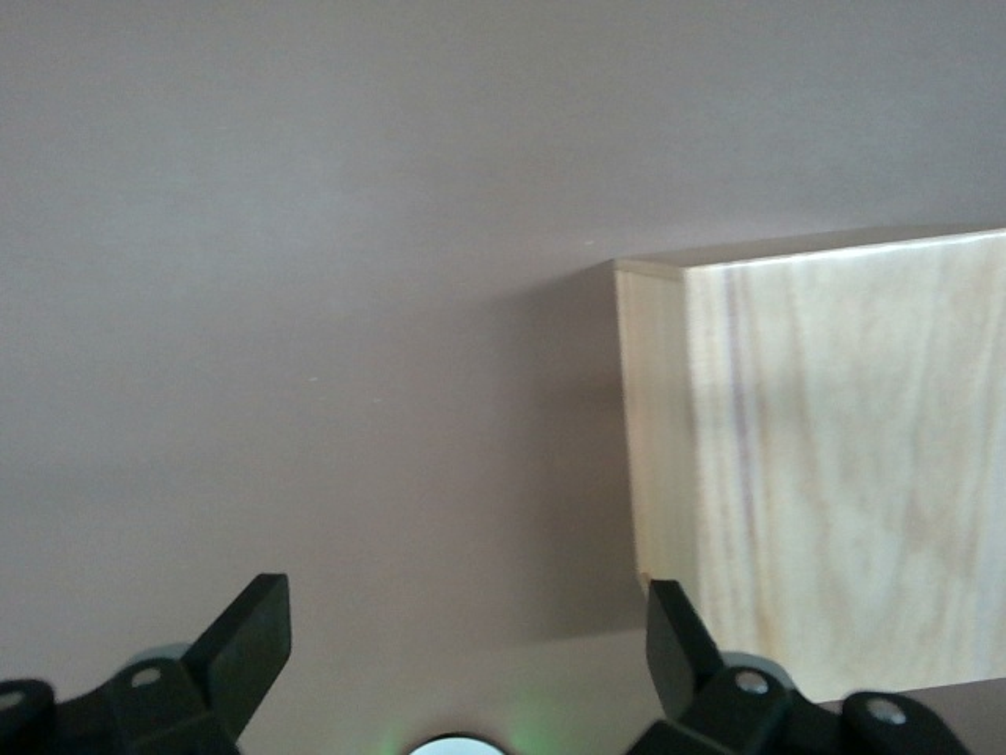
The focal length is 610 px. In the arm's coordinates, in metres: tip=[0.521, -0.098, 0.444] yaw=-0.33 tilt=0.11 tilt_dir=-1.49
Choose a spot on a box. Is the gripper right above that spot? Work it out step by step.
Box: pixel (833, 456)
Where the gripper would land: (478, 362)
Error right in the picture ≈ 0.246 m
Error up in the picture ≈ -0.039 m
Picture right, in the arm's axes = (cos(yaw), sin(yaw)) = (cos(-0.33), sin(-0.33)) = (0.946, -0.324)
Picture up, in the arm's axes = (-sin(yaw), cos(yaw)) = (0.324, 0.946)
Move = error right × picture right + error up × picture up = 0.246 × (0.946, -0.324) + (-0.039) × (0.324, 0.946) = (0.220, -0.117) m
Goal = tip + move = (0.521, -0.098) + (0.220, -0.117) = (0.741, -0.215) m
Distance to move = √(0.220² + (-0.117)²) = 0.249 m
Lined up (within 0.02 m)? 0.249 ≥ 0.02, so no
